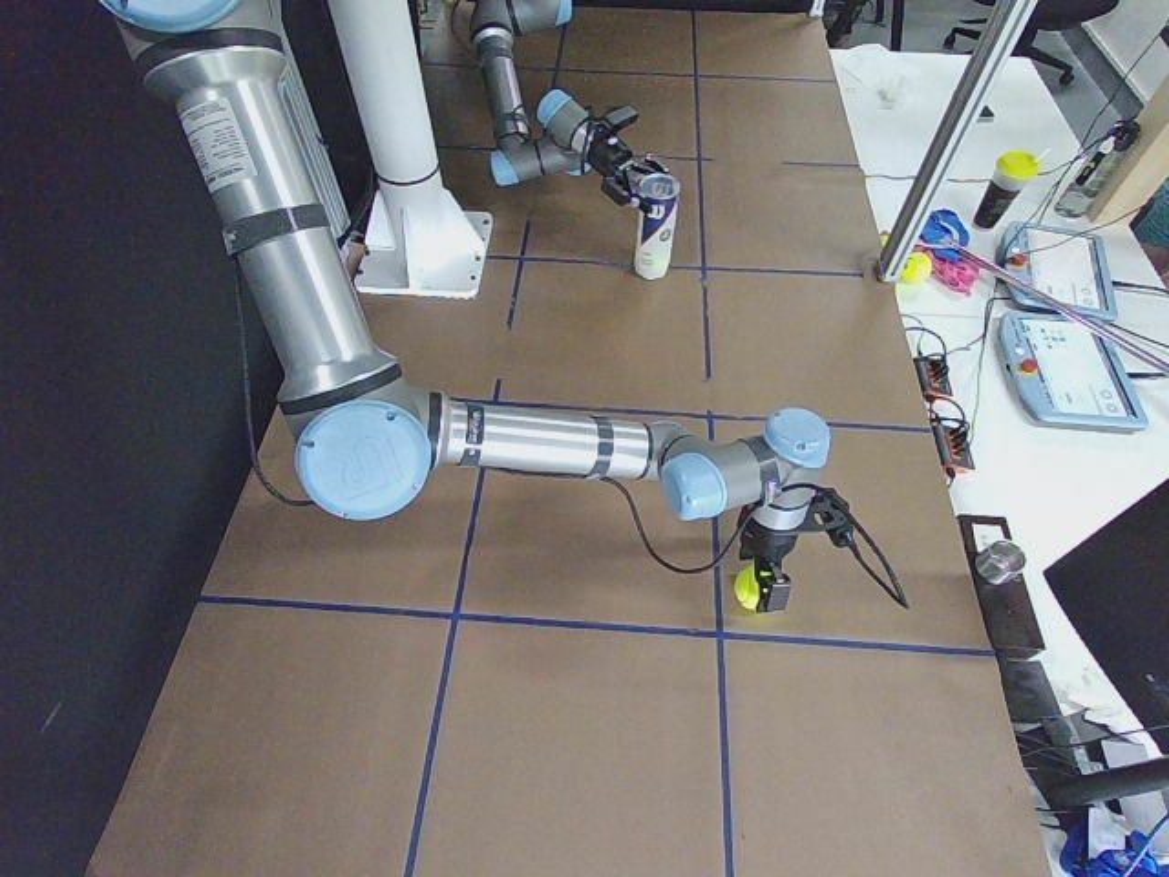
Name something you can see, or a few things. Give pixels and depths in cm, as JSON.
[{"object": "orange black circuit board", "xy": [932, 369], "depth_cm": 138.0}, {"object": "aluminium frame post", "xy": [1000, 30], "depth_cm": 102.1}, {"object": "small metal cup", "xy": [1001, 561], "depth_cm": 108.4}, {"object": "spare tennis ball on desk", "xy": [916, 267], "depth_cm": 154.4}, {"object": "cup with yellow lid", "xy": [1012, 169], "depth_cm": 156.4}]
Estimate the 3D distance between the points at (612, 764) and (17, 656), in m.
0.745
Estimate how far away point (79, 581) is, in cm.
90.4
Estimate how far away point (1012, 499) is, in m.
1.256
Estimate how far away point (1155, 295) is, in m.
1.570
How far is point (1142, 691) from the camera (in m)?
0.889
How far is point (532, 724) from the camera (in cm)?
93.5
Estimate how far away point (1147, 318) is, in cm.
152.9
